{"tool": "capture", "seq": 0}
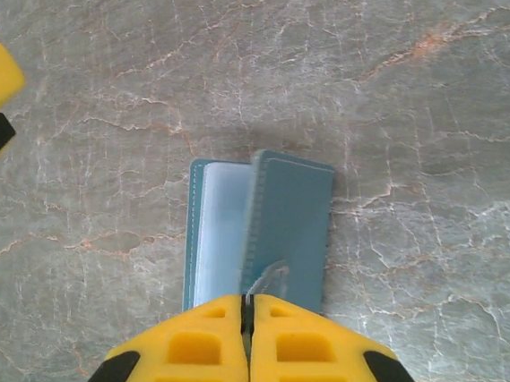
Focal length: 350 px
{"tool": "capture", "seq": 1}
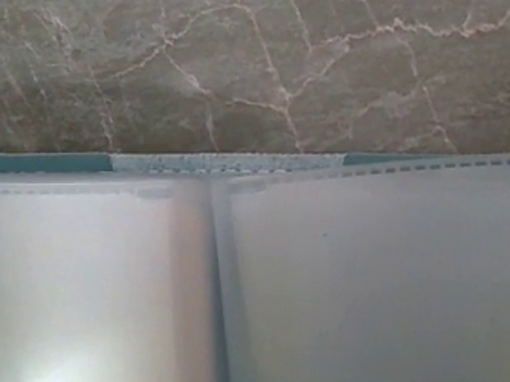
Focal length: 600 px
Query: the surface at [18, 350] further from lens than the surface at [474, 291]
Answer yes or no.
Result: Yes
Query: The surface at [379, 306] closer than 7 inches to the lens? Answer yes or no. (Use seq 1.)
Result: Yes
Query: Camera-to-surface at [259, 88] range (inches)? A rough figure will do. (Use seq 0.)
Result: Approx. 8 inches
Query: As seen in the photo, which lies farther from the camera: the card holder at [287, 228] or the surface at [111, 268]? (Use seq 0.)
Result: The surface at [111, 268]
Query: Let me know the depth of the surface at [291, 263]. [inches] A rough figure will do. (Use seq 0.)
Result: Approx. 6 inches
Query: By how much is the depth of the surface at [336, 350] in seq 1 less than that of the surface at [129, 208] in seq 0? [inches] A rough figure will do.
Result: 7 inches
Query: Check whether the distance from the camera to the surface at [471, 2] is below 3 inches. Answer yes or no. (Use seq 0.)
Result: No
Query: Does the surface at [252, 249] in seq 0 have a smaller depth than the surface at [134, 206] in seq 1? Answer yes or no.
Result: No
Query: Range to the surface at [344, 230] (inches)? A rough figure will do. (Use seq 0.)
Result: Approx. 7 inches
